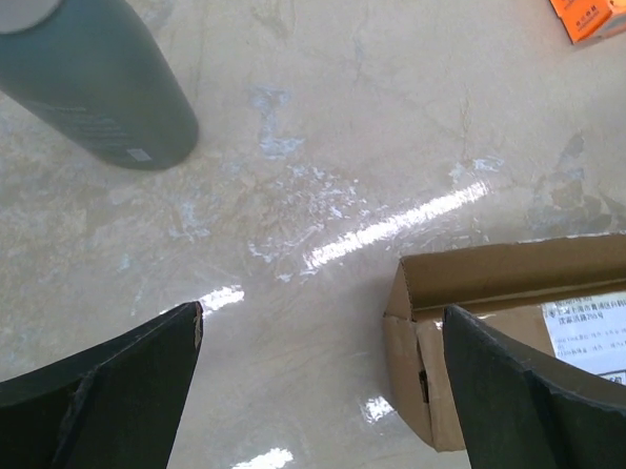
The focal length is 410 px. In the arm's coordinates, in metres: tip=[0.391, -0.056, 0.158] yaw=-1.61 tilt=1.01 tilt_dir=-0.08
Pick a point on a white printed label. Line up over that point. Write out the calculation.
White printed label: at (616, 337)
Going straight down, the gripper lands at: (315, 315)
Gap right in the image ≈ 0.165 m
Gap up in the image ≈ -0.014 m
Image right, in the arm's axes = (cos(yaw), sin(yaw)) = (cos(-1.61), sin(-1.61)) = (-0.039, -0.999)
Image up, in the arm's axes = (-sin(yaw), cos(yaw)) = (0.999, -0.039)
Move = gap right × image right + gap up × image up = 0.165 × (-0.039, -0.999) + (-0.014) × (0.999, -0.039) = (-0.020, -0.164) m
Goal = tip + move = (0.391, -0.056) + (-0.020, -0.164) = (0.371, -0.220) m
Length of the move = √((-0.020)² + (-0.164)²) = 0.165 m
Lined up to begin with (within 0.02 m)? 0.165 ≥ 0.02, so no
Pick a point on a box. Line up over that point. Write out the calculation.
Box: at (501, 282)
Going straight down, the gripper lands at: (315, 315)
Gap right in the image ≈ 0.124 m
Gap up in the image ≈ 0.021 m
Image right, in the arm's axes = (cos(yaw), sin(yaw)) = (cos(-1.61), sin(-1.61)) = (-0.039, -0.999)
Image up, in the arm's axes = (-sin(yaw), cos(yaw)) = (0.999, -0.039)
Move = gap right × image right + gap up × image up = 0.124 × (-0.039, -0.999) + 0.021 × (0.999, -0.039) = (0.016, -0.125) m
Goal = tip + move = (0.391, -0.056) + (0.016, -0.125) = (0.407, -0.181) m
Length of the move = √(0.016² + (-0.125)²) = 0.126 m
Lined up to begin with (within 0.02 m)? 0.126 ≥ 0.02, so no
